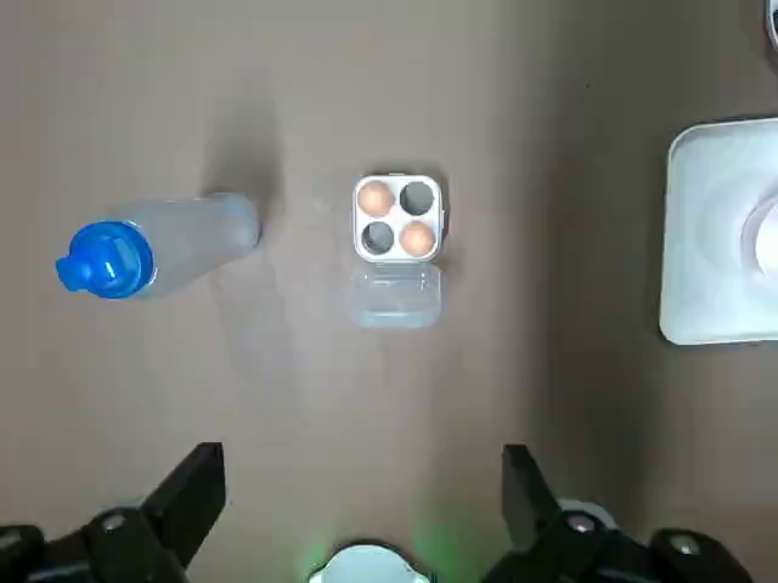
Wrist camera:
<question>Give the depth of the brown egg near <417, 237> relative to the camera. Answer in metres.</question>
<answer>0.55m.</answer>
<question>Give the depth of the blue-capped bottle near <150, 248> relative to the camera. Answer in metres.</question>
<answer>0.38m.</answer>
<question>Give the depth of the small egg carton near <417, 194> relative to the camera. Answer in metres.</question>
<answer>0.56m.</answer>
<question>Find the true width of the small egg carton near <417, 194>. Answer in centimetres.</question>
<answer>11cm.</answer>
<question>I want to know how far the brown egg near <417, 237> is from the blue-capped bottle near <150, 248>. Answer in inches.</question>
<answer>11in.</answer>
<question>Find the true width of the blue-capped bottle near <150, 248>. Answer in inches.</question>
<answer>3in.</answer>
